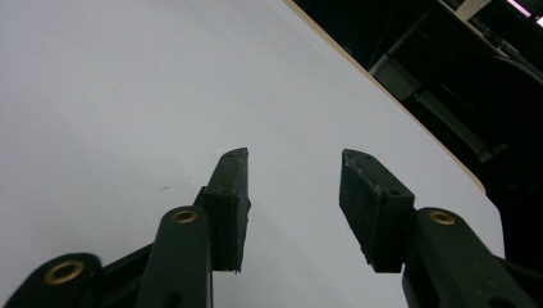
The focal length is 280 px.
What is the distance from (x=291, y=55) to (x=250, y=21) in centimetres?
7.1

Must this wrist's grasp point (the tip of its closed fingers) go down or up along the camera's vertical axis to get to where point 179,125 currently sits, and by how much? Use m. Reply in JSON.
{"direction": "up", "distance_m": 0.027}

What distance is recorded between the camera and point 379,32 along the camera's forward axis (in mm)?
1714

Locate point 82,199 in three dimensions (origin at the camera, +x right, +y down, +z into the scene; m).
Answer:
(-0.098, 0.024, 0.144)

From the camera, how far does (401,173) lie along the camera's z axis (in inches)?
12.64

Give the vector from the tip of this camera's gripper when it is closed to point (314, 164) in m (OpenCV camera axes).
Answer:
(0.030, 0.004, 0.141)

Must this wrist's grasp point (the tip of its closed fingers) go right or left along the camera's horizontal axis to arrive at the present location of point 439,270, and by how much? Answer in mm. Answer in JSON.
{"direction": "right", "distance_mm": 24}

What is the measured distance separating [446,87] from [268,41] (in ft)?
2.676

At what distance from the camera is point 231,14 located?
0.348m

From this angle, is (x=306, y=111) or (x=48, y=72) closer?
(x=48, y=72)

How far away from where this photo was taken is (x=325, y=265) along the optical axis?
19.4cm

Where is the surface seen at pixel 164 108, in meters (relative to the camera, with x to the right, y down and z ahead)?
(-0.079, -0.034, 0.207)

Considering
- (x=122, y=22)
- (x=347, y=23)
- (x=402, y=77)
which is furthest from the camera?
(x=347, y=23)

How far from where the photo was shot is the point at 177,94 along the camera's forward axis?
0.221 m

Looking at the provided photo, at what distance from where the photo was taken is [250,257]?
170 mm

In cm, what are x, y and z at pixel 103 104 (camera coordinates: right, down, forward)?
(-11.1, -3.2, 18.3)

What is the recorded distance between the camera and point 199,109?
0.732ft

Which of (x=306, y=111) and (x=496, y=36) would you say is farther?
(x=496, y=36)

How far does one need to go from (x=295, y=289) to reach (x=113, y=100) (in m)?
0.172

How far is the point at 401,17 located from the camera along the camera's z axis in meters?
1.540

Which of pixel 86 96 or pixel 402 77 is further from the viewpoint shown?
pixel 402 77

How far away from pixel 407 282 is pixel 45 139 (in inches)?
7.23

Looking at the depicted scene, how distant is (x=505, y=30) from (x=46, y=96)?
1741 mm

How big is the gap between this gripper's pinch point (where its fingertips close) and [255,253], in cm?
8.5

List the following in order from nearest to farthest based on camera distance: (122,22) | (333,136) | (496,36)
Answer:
(122,22) → (333,136) → (496,36)

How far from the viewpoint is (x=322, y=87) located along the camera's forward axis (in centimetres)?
35.0
